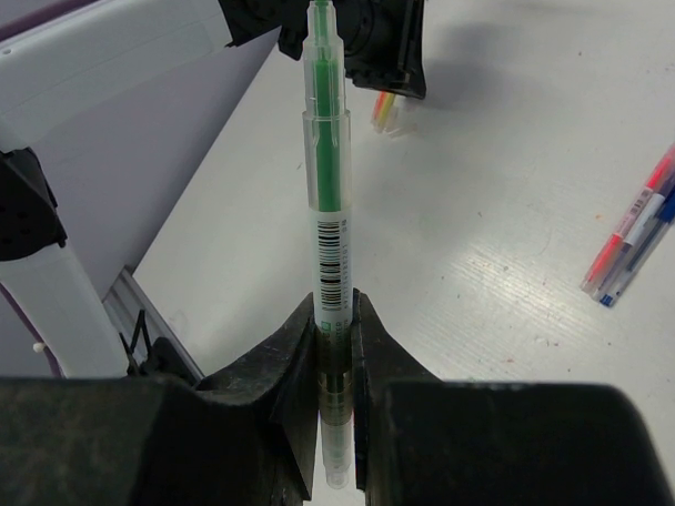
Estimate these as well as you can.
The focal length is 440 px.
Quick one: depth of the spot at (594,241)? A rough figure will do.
375 millimeters.
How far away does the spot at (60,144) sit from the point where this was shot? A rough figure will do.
637 millimeters.
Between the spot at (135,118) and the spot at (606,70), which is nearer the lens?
The spot at (606,70).
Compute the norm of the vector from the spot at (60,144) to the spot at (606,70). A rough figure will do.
702 millimeters.
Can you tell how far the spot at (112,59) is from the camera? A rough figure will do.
304 millimeters.
